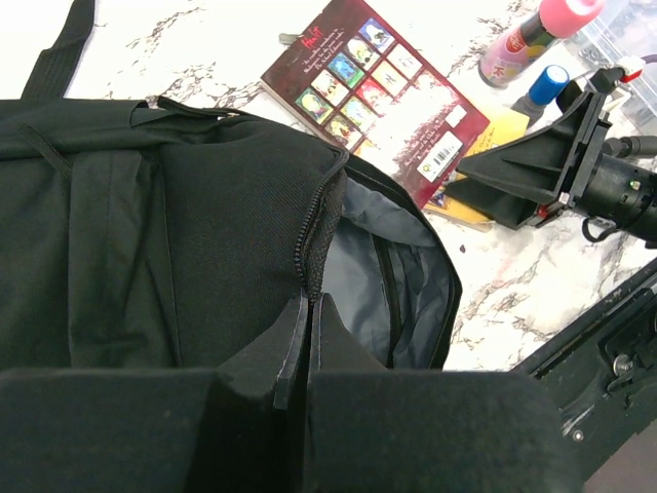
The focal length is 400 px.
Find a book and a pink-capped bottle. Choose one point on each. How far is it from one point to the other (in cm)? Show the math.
Book: at (363, 89), depth ≈ 39.0 cm
Pink-capped bottle: at (557, 20), depth ≈ 35.4 cm
Gap across the image ≈ 17.7 cm
Depth gap = 39.0 − 35.4 = 3.6 cm
Straight-line distance = √(gap across the image² + depth gap²) = √(17.7² + 3.6²) = 18.1 cm
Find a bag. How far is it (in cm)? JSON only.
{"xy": [165, 230], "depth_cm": 30.1}
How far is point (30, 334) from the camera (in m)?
0.290
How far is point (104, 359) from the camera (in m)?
0.283
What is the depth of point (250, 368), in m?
0.080
